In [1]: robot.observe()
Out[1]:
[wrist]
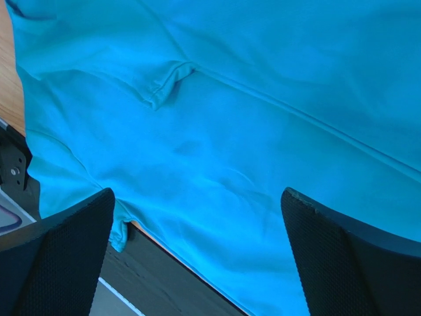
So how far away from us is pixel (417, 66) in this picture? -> Around 17 cm.
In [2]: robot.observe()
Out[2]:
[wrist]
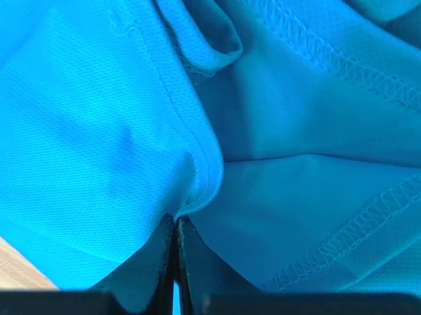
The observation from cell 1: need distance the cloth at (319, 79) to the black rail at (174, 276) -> That's roughly 26 cm.
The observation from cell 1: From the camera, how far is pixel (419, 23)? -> About 16 cm from the camera.
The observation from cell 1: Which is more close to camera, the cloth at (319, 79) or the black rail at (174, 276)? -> The cloth sits closer.
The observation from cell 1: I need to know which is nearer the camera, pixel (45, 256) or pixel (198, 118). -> Pixel (45, 256) sits closer.
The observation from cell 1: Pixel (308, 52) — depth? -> Pixel (308, 52) sits about 19 cm away.
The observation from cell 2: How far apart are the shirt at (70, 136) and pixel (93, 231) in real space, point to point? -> My estimate is 4 cm.
